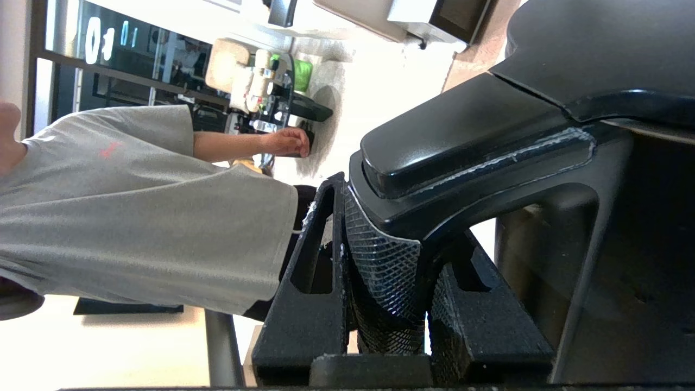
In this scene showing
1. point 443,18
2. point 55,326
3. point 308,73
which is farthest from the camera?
point 308,73

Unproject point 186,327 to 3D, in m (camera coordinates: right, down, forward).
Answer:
(-1.234, 0.959, 2.667)

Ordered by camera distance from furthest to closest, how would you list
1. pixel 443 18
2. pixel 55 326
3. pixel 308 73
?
pixel 308 73 > pixel 55 326 > pixel 443 18

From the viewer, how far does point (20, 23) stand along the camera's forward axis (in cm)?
309.7

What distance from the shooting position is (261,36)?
3690mm

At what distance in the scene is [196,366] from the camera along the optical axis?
7.963 feet

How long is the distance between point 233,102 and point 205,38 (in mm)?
682

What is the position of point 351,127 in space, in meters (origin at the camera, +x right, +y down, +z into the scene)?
(0.016, -0.511, 2.439)

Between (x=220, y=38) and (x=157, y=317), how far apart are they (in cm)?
274.7

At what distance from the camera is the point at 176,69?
406.6 centimetres

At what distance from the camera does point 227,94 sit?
4.24 metres

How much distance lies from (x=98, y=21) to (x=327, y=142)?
2903mm

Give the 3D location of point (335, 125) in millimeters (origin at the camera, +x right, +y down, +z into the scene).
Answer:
(-100, -570, 2646)

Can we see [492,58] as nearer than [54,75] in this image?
Yes

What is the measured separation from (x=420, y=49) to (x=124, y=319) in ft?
8.71

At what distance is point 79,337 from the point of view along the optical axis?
2.24m

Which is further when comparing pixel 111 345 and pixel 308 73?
pixel 308 73

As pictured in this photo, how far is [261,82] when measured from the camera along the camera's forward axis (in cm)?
290.3

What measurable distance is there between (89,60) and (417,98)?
3.76 m

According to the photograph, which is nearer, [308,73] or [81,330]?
[81,330]

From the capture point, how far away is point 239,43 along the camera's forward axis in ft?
12.13

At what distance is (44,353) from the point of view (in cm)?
206.3

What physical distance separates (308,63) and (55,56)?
2.65 metres
